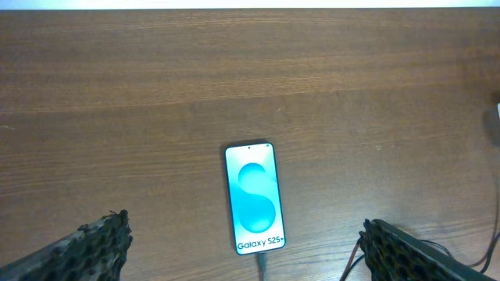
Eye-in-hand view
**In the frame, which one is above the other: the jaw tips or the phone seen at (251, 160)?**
The phone seen at (251, 160) appears above the jaw tips in the frame.

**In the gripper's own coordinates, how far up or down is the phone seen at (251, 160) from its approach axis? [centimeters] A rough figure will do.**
Go 12 cm down.

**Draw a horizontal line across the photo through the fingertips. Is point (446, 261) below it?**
Yes.

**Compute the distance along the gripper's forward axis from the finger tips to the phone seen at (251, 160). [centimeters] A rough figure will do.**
26 cm from the fingertips.

